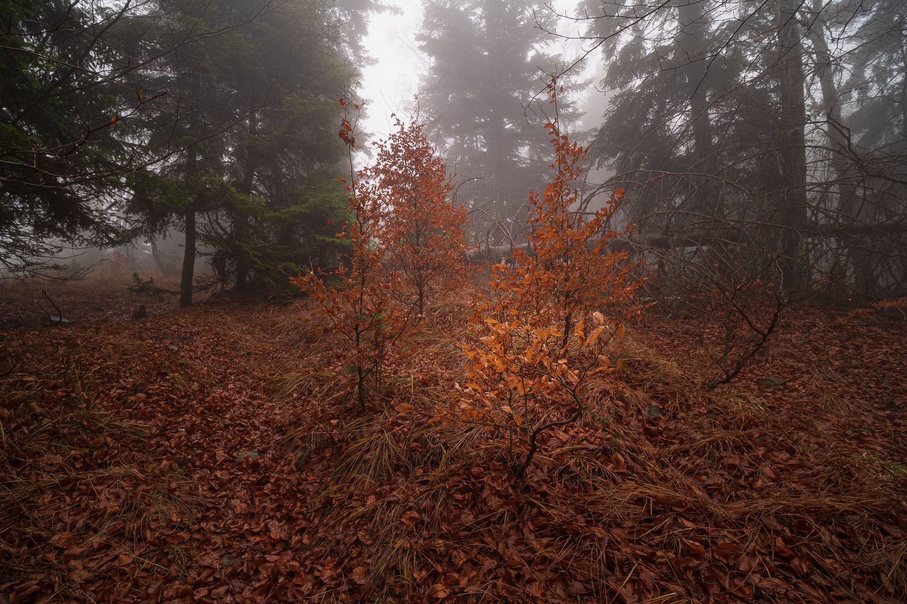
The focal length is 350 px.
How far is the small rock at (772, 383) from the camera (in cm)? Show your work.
Edges: (755, 379), (785, 385)
Physical span ≈ 30.4 cm
Span in the image = √((785 − 755)² + (385 − 379)²) = 31 px
Depth = focal length × physical span / span in the image = 350 × 30.4 / 31 = 343.2 cm
